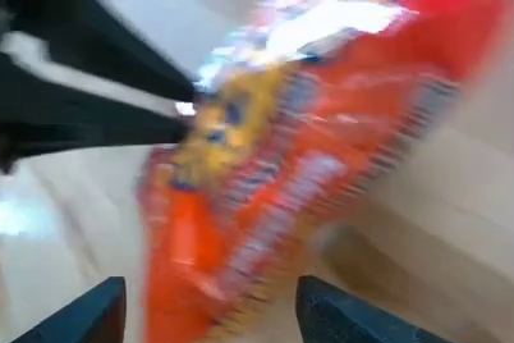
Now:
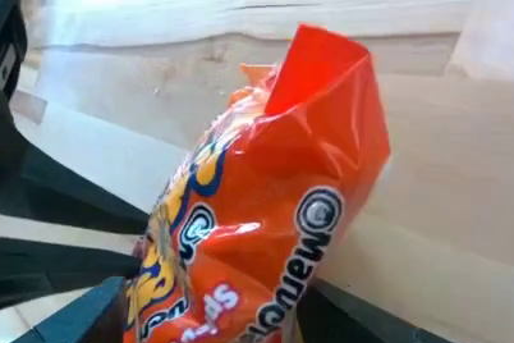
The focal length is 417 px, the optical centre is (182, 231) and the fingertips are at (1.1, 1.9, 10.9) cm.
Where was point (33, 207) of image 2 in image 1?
[86, 57]
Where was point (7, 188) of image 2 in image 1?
[64, 34]
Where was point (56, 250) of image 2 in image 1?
[108, 104]
